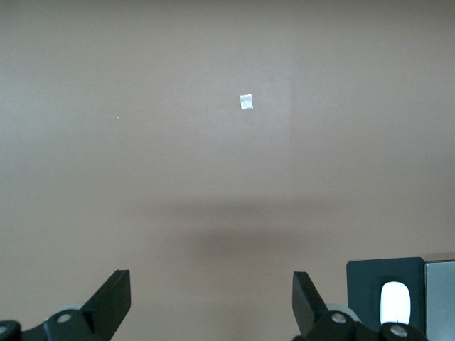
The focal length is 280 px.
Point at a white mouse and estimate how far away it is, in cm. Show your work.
Position in the image: (395, 298)
Endpoints: (380, 302), (410, 302)
Size in pixels = 410 - 380 = 30 px
Actual size ≈ 5.9 cm
Depth = focal length · actual size / size in pixels = 280 · 5.9 / 30 = 55.1 cm
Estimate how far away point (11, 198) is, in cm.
63.1
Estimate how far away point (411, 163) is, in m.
0.562
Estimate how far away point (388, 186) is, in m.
0.570
